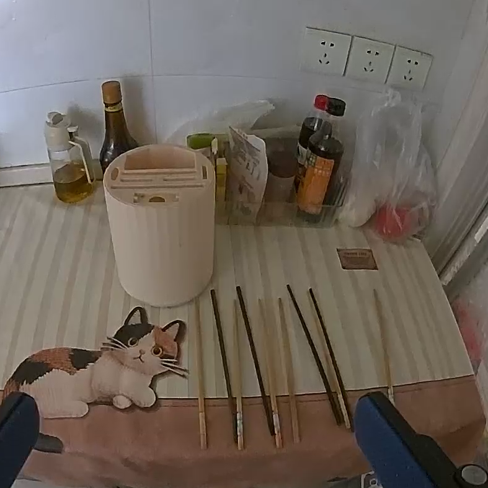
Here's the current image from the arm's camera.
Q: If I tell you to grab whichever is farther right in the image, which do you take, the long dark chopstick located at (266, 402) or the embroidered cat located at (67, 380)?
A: the long dark chopstick
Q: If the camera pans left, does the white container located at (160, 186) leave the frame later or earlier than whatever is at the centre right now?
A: later
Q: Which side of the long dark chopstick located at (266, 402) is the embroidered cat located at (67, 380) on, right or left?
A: left
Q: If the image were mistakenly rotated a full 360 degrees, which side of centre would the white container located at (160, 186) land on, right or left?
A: left
